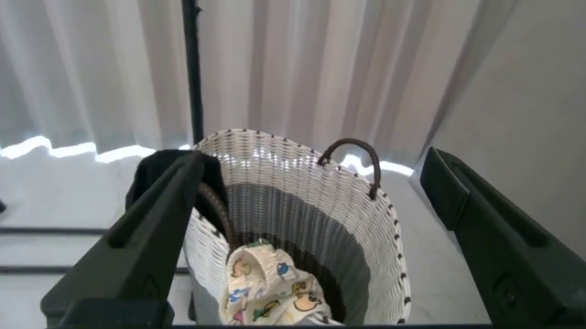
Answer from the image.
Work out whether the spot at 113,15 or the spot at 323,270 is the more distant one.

The farther one is the spot at 113,15.

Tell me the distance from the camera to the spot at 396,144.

About 127.3 centimetres from the camera.

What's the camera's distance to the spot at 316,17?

The depth is 96.9 centimetres.

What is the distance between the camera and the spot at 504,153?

Approximately 94.8 centimetres.

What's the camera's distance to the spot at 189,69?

59.1 centimetres.

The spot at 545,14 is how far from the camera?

88.4 centimetres.

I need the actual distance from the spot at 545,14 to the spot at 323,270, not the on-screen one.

The distance is about 100.7 centimetres.

